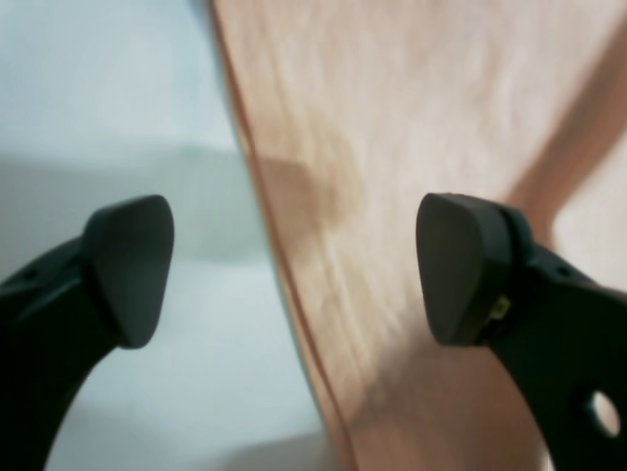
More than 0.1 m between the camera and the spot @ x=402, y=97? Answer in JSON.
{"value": true}

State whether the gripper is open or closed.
The gripper is open.

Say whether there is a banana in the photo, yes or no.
No, there is no banana in the photo.

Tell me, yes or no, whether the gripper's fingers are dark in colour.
Yes, they are.

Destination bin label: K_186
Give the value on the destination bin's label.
K_186

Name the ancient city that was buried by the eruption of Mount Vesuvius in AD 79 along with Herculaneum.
Pompeii was buried along with Herculaneum in that eruption.

